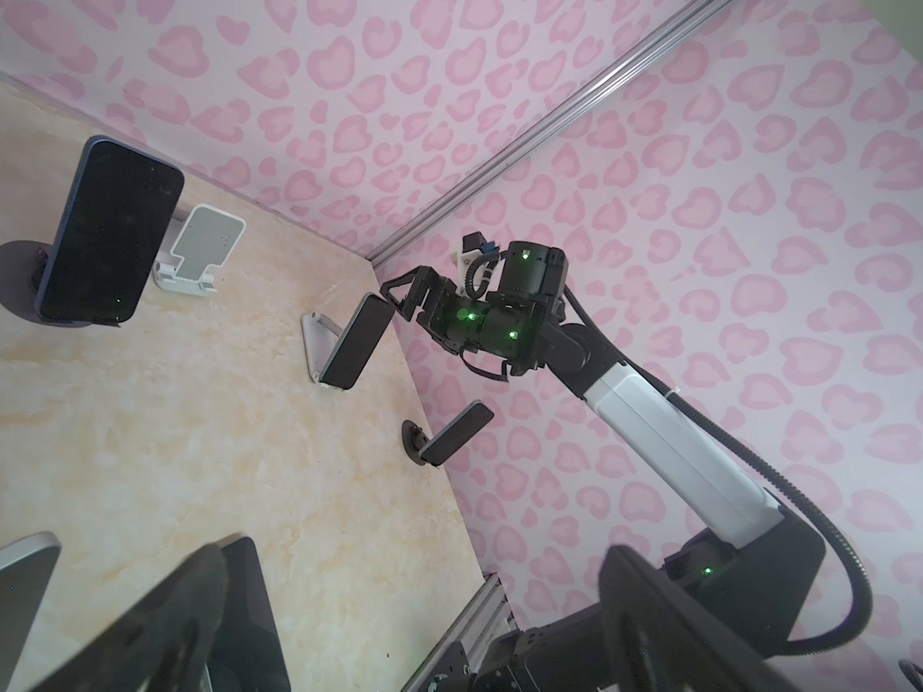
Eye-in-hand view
Input: In a left-right flipped copy of this image, is the phone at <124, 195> to the right or left of the gripper?
Output: Right.
Input: Say the dark stand at <17, 265> is blown leftward. Does it drift toward the edge or the middle of the image?
Output: The edge.
